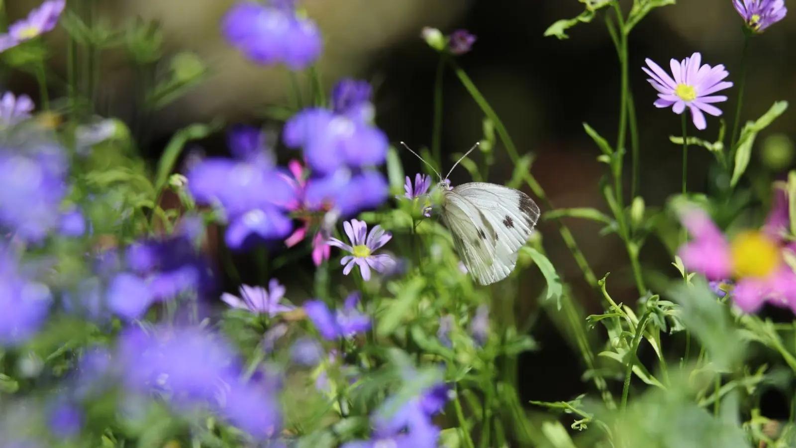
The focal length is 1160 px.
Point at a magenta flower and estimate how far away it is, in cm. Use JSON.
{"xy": [306, 214], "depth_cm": 29.3}
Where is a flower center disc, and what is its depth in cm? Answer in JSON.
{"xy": [754, 255], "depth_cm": 23.1}
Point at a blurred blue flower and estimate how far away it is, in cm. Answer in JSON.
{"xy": [246, 190], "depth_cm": 30.6}
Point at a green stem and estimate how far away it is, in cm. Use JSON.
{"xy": [529, 176], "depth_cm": 30.1}
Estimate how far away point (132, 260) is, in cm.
29.2
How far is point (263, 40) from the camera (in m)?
0.321
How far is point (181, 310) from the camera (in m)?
0.293
